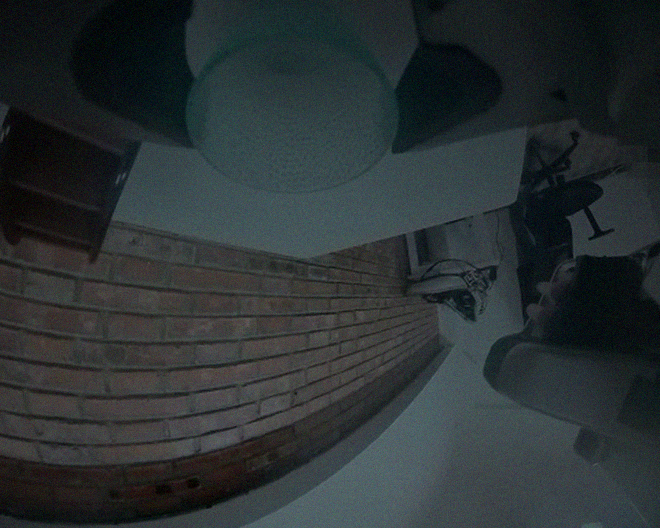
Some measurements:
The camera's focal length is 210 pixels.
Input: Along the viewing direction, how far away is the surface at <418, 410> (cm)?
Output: 99.4 cm
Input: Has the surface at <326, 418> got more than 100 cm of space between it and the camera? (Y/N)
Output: N
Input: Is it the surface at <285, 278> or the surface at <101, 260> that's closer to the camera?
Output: the surface at <101, 260>
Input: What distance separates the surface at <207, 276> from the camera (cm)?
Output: 44.1 cm
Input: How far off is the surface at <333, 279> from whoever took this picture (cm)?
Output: 81.6 cm
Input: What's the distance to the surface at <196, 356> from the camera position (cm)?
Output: 39.3 cm
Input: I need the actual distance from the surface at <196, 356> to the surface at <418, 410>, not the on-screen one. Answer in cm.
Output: 114.4 cm
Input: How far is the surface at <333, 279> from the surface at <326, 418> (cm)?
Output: 52.1 cm
